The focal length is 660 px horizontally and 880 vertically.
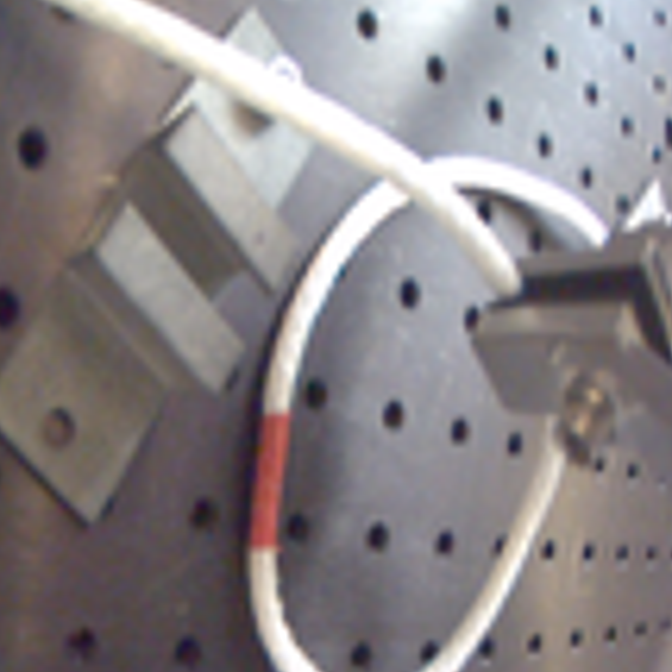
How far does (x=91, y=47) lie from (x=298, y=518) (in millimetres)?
95

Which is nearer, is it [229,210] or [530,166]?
[229,210]

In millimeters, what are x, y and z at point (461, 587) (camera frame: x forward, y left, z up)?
(184, -36, -55)

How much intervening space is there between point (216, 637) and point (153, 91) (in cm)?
9.1

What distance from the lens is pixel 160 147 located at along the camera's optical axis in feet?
0.355

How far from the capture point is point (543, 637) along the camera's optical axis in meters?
0.206

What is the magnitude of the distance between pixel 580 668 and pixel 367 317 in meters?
0.138

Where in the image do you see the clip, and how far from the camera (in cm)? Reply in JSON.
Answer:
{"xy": [153, 279], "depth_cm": 10.6}

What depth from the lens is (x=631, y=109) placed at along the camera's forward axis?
0.759ft

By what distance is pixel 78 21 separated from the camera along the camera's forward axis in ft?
0.400

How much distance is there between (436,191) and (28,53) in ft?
0.274

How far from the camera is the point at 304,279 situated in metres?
0.148

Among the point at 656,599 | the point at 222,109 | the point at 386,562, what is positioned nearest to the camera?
the point at 222,109

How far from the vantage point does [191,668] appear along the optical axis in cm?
13.9

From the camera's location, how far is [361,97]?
161 mm

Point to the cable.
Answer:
(336, 241)

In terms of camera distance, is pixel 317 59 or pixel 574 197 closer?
pixel 317 59

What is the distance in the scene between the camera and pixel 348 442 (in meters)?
0.161

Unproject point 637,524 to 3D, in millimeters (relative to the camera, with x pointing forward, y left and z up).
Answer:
(239, -119, -56)
